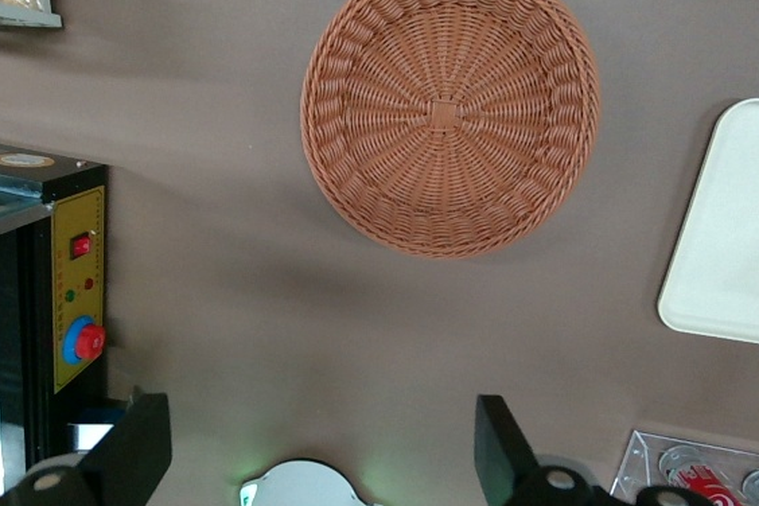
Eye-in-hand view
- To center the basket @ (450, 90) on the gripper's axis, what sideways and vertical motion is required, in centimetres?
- right 10.3 cm / up 13.8 cm
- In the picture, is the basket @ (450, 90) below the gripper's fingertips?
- no
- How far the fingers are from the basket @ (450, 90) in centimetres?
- about 44.8 cm
